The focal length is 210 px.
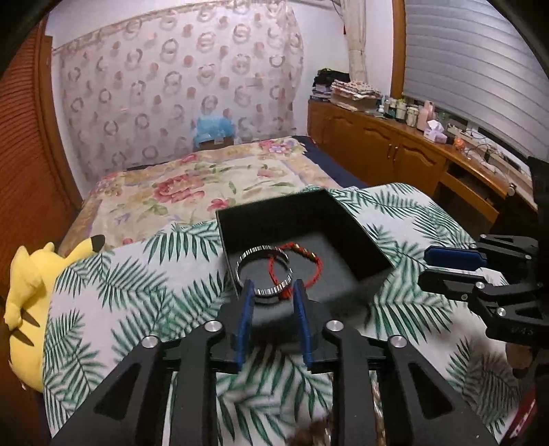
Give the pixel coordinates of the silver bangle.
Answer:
(264, 271)

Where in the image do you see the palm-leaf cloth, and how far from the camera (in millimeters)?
(144, 285), 205 millimeters

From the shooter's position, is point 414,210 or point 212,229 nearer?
point 212,229

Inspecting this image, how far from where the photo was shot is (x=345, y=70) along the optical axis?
1.595 m

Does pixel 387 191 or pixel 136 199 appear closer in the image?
pixel 387 191

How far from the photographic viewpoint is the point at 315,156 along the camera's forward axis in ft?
3.898

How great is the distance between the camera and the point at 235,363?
0.209 feet

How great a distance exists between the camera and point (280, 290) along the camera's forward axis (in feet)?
0.644

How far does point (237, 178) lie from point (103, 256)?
0.808 m

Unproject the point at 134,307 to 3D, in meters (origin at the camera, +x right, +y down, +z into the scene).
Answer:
(-0.152, 0.080, 0.183)

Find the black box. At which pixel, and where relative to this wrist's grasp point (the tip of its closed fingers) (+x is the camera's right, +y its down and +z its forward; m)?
(357, 230), offset (0.082, -0.038, 0.066)

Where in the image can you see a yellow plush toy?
(31,285)

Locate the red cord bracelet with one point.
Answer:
[302,262]

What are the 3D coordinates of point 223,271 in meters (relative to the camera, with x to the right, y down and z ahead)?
(-0.055, 0.042, 0.224)

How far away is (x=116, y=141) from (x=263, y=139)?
144.5 centimetres

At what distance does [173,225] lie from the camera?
62.1cm

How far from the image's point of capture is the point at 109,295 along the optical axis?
0.188 meters

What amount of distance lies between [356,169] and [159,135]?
1761mm

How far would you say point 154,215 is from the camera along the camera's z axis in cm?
77.4

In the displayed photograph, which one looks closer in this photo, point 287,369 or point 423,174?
point 287,369

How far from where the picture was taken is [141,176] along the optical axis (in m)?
1.037

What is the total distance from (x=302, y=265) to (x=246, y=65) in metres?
1.988
